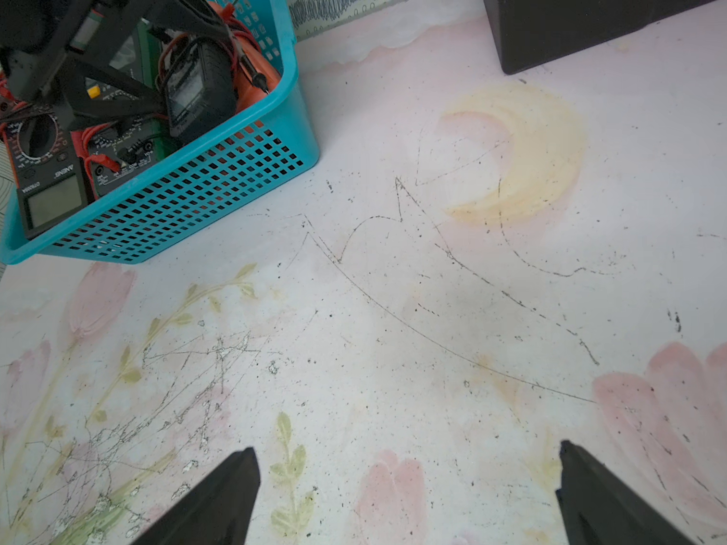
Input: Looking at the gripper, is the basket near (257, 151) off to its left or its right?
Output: Left
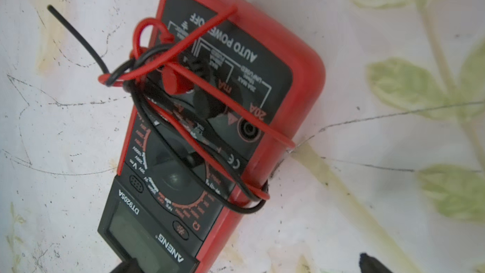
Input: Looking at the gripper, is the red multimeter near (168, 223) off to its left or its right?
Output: Left
